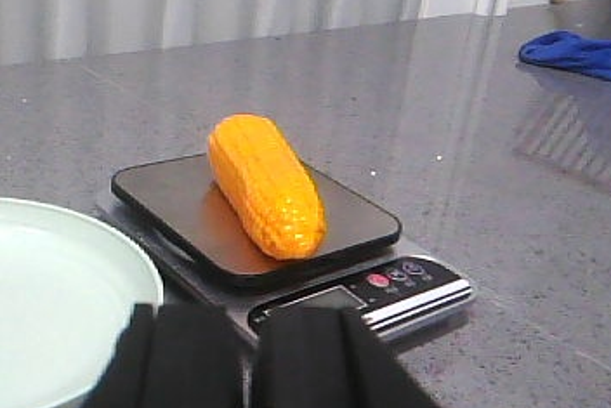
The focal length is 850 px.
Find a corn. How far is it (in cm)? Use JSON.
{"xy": [261, 176], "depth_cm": 46.4}
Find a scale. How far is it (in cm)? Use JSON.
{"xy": [169, 205], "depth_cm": 49.2}
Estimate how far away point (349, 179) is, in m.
0.634
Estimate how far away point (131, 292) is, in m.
0.437
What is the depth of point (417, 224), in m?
0.574
